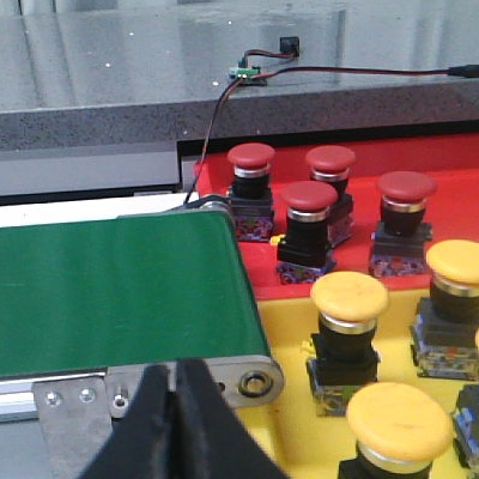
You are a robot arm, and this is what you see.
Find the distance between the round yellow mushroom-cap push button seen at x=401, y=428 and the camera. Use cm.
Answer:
22.3cm
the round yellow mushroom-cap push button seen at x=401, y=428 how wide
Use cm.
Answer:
3.6cm
